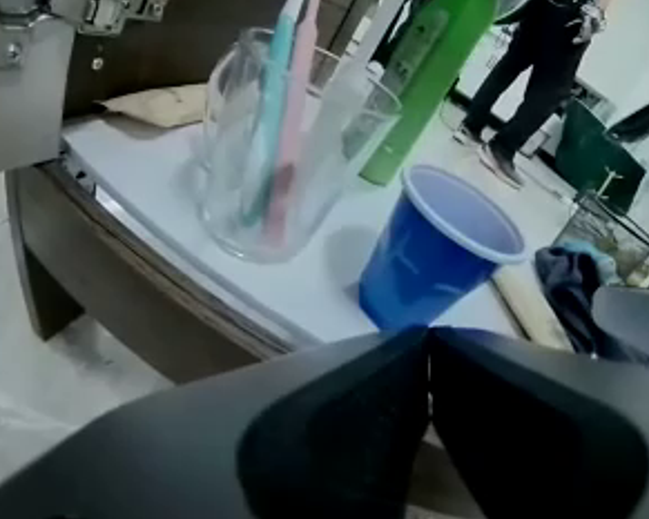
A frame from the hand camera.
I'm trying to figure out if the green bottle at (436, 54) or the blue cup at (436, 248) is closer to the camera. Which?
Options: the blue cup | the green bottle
the blue cup
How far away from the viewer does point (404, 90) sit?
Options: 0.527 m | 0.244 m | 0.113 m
0.244 m
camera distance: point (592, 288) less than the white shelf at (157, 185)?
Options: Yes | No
No
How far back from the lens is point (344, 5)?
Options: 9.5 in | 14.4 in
14.4 in
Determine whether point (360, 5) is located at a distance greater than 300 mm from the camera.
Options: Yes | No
Yes
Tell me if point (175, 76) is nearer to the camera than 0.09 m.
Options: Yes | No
No
